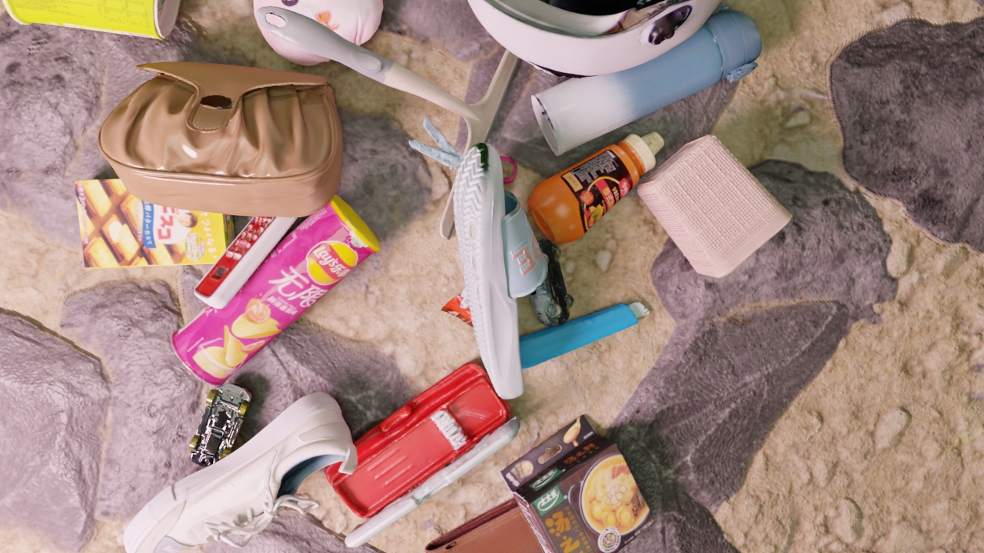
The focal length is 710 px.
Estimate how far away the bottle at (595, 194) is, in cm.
69.8
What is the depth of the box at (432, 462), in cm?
70.0
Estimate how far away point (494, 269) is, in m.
0.619
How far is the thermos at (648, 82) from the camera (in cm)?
68.2
